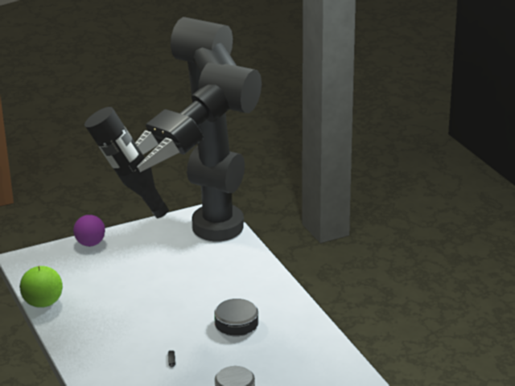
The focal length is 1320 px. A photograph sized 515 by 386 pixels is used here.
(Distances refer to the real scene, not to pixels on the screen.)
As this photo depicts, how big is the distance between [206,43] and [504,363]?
147.9 centimetres

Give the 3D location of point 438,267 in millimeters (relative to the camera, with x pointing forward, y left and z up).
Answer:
(3966, -545, -223)

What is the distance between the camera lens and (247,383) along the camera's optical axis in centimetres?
213.5

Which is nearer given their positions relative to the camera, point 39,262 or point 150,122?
point 150,122

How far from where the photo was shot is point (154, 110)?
4.90m

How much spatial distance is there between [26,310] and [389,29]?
10.601ft

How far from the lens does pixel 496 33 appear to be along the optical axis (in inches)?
167.95

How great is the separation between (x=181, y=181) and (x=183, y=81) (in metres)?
0.78

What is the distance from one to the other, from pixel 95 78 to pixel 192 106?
8.939 ft

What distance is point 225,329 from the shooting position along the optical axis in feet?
8.20

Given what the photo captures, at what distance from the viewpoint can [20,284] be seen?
2.57 meters

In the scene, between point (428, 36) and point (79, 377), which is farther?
point (428, 36)

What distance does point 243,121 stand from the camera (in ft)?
15.78

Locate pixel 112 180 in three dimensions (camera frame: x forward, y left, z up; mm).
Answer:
(4448, 489, 42)

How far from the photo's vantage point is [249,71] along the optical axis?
2.48 m

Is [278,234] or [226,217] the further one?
[278,234]

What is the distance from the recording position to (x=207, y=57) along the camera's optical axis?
8.293ft
